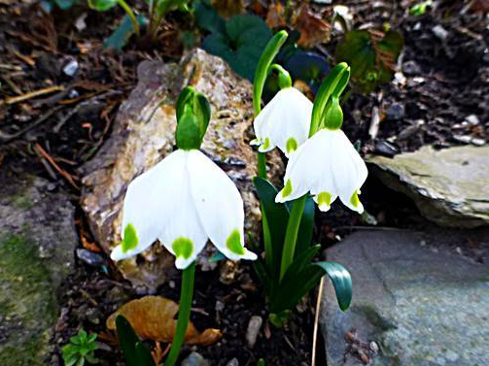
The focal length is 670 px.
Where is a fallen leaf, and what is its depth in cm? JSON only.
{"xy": [159, 321], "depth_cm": 19.1}
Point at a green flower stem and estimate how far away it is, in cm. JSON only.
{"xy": [316, 122], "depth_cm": 16.1}
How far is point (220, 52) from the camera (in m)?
0.25
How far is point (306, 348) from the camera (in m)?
0.20
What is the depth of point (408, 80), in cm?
28.0
